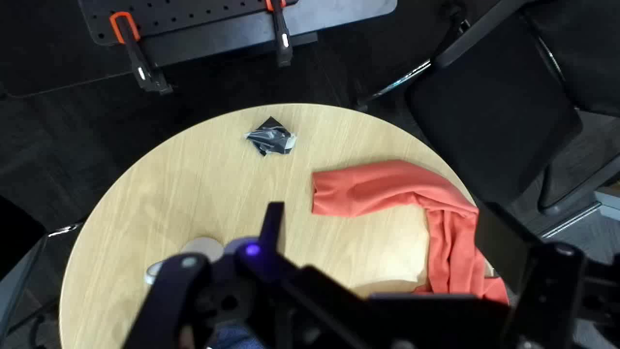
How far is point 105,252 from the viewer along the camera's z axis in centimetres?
66.3

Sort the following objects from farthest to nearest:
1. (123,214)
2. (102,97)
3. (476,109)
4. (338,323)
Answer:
(102,97) → (476,109) → (123,214) → (338,323)

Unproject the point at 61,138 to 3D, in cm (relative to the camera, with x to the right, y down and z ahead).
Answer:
(-91.5, -13.4, 129.8)

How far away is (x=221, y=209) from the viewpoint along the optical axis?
685 millimetres

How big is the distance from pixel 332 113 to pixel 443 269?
42.1 centimetres

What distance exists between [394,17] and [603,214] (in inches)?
56.56

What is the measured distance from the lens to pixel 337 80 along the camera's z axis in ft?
4.726

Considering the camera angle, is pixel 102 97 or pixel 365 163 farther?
pixel 102 97

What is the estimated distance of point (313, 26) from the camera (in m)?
0.613

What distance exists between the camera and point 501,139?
1.084 metres

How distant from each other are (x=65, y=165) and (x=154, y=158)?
92.2 centimetres

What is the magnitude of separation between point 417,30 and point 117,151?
4.196 feet

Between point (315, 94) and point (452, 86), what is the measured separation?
0.567 meters

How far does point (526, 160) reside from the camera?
3.643ft

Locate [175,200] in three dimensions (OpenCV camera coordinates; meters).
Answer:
(-0.258, 0.047, 0.667)

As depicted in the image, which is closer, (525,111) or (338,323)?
(338,323)

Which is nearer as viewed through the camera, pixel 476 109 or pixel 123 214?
pixel 123 214

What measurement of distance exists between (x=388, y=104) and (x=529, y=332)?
58.14 inches

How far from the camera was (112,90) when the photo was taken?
1.299 metres

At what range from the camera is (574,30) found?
3.148ft

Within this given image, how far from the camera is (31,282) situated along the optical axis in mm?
1332

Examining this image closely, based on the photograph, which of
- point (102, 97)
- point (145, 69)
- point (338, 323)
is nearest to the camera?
point (338, 323)

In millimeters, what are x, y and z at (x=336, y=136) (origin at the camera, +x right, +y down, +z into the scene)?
(48, -77, 699)
